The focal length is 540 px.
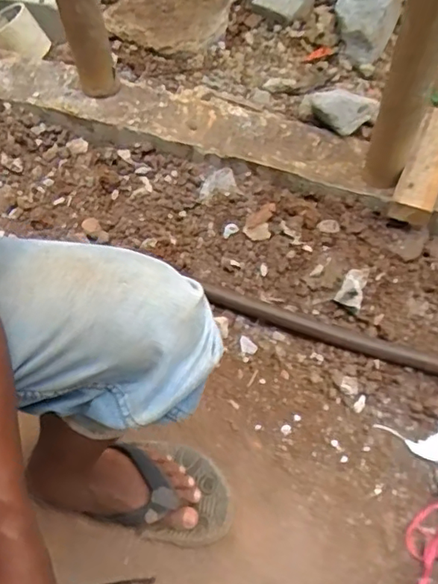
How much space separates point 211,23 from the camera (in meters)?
1.160

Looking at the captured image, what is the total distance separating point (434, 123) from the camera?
2.903 feet

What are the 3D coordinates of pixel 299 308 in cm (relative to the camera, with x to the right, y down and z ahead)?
(12.4, 2.4, 83.2)

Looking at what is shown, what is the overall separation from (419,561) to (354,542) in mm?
82

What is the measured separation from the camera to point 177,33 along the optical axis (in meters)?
1.115

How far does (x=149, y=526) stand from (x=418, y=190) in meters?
0.615

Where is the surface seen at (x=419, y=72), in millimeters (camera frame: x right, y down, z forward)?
(250, -273, 658)

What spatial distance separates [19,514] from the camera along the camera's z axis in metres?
0.351

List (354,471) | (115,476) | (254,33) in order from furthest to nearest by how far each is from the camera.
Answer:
(254,33) > (354,471) > (115,476)

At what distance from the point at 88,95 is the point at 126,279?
726 mm

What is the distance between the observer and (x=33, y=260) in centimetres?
38.2

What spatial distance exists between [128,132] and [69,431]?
0.580 metres

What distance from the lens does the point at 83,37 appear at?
0.893 m

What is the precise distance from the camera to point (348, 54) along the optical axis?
1.070m

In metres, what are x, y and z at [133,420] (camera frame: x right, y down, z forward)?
(-0.064, 0.094, 0.401)

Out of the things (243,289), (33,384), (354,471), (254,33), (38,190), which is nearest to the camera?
(33,384)

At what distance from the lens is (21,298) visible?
0.374m

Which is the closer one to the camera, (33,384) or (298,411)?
(33,384)

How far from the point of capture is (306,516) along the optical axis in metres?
0.731

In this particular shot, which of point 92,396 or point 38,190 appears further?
point 38,190

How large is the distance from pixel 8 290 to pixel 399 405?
58.9 cm

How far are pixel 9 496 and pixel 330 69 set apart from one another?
0.989m
